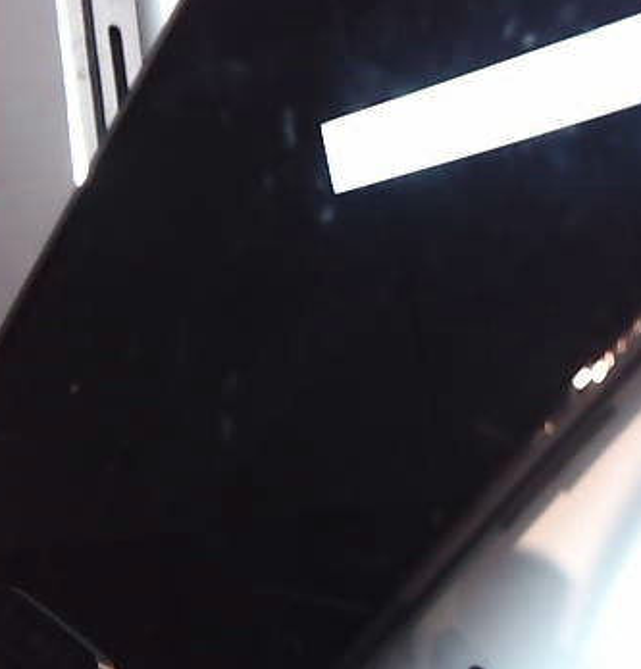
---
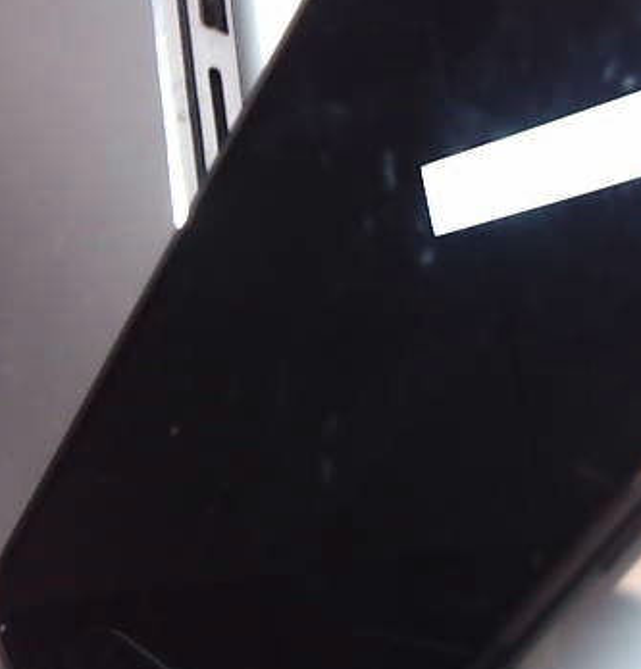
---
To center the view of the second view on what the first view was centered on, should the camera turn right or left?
right
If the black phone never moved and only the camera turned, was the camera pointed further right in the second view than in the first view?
no
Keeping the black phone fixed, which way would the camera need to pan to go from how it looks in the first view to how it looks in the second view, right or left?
left
